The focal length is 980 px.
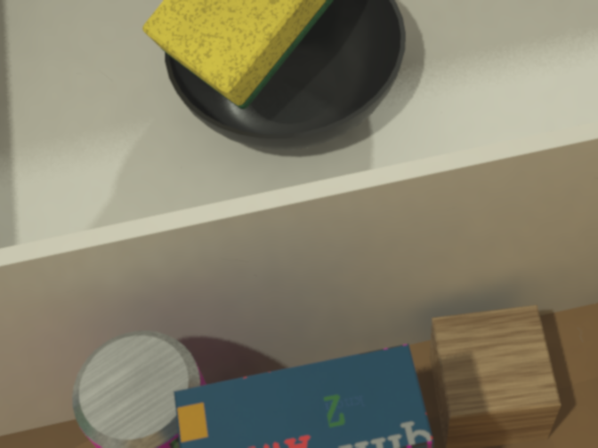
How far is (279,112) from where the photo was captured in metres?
0.625

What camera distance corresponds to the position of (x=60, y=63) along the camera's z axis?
0.667 meters

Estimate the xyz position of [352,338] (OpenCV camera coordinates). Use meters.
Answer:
(0.029, 0.061, 0.520)

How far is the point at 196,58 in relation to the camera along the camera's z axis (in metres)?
0.556

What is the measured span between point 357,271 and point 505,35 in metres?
0.264

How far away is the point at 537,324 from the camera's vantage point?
484 millimetres

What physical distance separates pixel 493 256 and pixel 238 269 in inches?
4.98

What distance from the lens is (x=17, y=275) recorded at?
402mm

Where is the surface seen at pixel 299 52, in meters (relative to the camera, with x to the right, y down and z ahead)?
(0.000, -0.114, 0.648)

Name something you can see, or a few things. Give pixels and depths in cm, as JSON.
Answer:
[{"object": "cube", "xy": [493, 378], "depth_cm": 47.2}]

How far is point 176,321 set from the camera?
0.464m

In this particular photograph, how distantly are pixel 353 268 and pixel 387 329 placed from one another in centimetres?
7.7

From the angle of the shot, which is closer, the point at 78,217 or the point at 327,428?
the point at 327,428

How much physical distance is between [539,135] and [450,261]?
0.293ft

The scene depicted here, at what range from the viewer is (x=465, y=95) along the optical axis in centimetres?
62.3

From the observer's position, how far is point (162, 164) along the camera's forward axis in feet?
2.024
